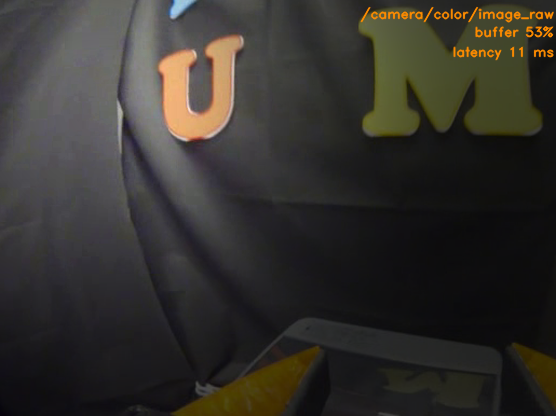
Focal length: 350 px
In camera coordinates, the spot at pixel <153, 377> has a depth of 102.7 centimetres.
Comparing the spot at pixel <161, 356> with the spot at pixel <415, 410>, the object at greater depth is the spot at pixel <161, 356>.
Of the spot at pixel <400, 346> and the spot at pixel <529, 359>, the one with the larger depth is the spot at pixel <400, 346>.
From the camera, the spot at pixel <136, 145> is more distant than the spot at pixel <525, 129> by 65.0 centimetres.
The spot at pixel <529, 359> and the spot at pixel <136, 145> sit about 125.8 centimetres from each other.
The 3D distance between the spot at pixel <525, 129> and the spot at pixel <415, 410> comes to 57.5 centimetres.
